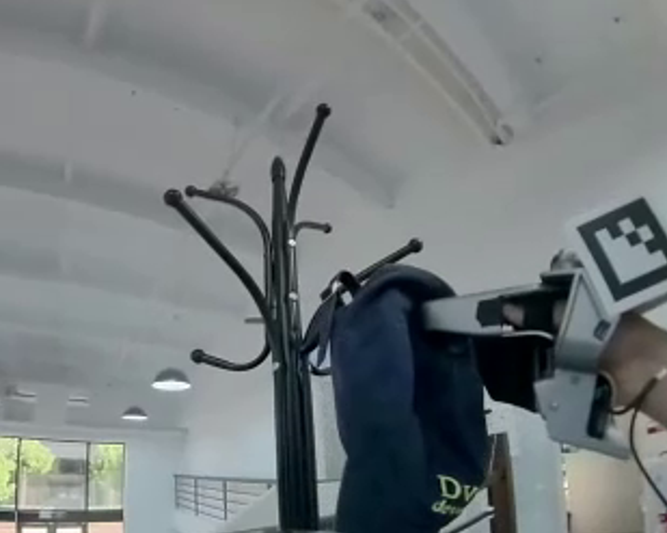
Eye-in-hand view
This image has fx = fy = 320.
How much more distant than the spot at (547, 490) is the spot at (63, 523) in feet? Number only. 1.6
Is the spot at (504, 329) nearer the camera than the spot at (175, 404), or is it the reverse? spot at (504, 329)
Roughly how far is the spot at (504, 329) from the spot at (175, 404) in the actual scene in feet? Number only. 22.7
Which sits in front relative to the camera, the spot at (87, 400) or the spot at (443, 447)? spot at (443, 447)
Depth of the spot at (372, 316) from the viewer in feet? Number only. 0.9
